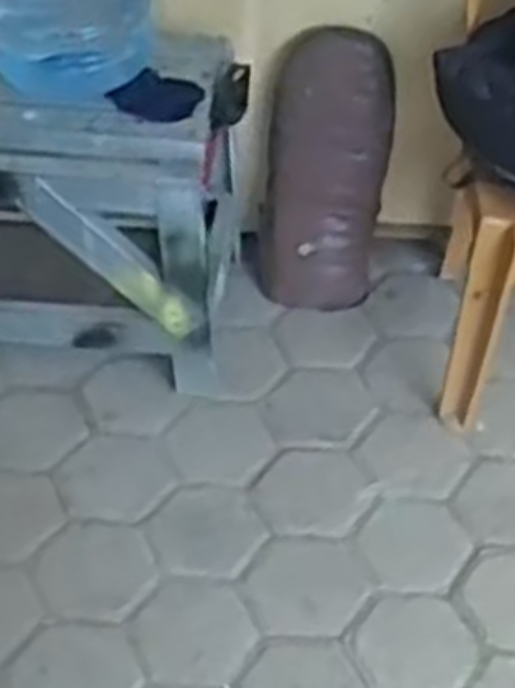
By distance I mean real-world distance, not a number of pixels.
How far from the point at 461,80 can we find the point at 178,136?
446mm

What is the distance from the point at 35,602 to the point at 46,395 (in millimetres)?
431

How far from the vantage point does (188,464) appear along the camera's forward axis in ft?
6.75

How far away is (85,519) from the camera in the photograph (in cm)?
194.1

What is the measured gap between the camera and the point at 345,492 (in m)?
2.02

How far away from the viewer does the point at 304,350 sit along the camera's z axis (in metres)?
2.25

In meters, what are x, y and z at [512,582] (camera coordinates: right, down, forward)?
(0.413, 0.386, 1.863)

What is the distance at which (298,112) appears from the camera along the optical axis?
218.4 cm

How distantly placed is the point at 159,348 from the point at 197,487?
25.8 cm

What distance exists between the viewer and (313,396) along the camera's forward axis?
7.153ft

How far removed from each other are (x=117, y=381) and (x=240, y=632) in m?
0.57

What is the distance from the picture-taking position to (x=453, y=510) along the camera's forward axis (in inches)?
77.65

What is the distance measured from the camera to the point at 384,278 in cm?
236.7

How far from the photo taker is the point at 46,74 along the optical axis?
1.88 meters

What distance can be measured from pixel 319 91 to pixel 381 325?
1.488 ft

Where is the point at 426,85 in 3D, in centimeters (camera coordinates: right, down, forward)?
(30.3, -45.4, 216.0)

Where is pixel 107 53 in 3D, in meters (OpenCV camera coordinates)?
(-0.229, -0.440, 1.894)
